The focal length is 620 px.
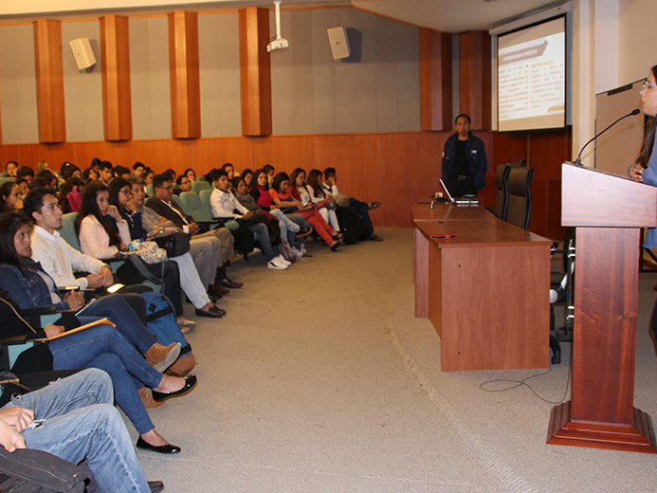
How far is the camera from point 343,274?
21.9ft

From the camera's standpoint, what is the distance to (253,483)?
7.74 ft

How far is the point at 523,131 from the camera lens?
902 cm

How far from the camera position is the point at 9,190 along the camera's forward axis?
16.1ft

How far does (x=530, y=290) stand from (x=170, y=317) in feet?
6.55

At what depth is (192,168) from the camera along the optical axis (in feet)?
37.8

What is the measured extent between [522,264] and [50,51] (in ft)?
36.7

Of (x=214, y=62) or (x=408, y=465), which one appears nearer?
(x=408, y=465)

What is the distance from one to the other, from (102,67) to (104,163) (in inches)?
117

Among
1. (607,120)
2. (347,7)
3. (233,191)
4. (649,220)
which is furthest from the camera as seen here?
(347,7)

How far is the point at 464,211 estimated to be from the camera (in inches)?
199

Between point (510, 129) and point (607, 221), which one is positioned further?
point (510, 129)

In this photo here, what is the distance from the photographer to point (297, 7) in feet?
35.8

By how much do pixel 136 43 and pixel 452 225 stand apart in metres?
9.36

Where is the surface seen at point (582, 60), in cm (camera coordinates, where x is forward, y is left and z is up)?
(734, -300, 220)

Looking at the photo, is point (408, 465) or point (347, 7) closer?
point (408, 465)

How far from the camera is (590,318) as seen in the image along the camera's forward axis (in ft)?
7.99

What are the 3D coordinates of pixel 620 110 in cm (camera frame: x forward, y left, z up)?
(644, -303, 141)

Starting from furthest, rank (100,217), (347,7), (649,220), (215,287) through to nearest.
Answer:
(347,7) > (215,287) > (100,217) > (649,220)

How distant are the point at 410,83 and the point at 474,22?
1848 mm

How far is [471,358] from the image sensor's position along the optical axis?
11.1 feet

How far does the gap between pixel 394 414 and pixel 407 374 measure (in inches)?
23.3

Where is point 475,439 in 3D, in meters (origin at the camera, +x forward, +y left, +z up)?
(2.60, -0.61, -0.81)
